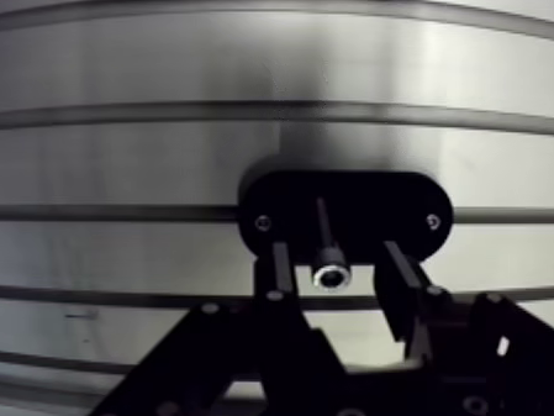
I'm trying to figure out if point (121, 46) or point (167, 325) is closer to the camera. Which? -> Point (121, 46).
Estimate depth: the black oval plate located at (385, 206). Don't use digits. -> Two hundred eighteen millimetres.
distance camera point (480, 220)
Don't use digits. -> Two hundred thirty-six millimetres.
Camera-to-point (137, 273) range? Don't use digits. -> Two hundred thirty-seven millimetres.
